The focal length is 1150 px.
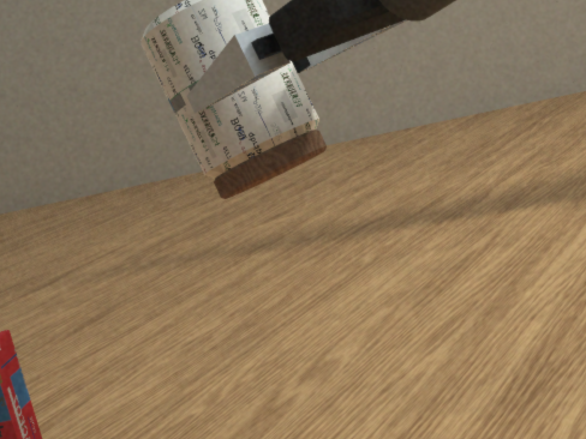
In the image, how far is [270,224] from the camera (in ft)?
6.578

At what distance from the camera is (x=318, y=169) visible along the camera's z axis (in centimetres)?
263.4

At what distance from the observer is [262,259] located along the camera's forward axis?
66.71 inches

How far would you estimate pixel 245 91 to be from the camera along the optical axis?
71.6 centimetres

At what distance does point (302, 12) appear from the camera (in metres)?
0.610

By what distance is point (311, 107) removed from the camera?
745 mm

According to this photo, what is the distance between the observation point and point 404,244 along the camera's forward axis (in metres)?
1.541

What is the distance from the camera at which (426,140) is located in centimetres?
264.0

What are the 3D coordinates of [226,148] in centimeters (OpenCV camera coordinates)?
(-4.2, -4.5, 72.1)

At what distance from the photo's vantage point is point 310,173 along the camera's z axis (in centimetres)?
260.7
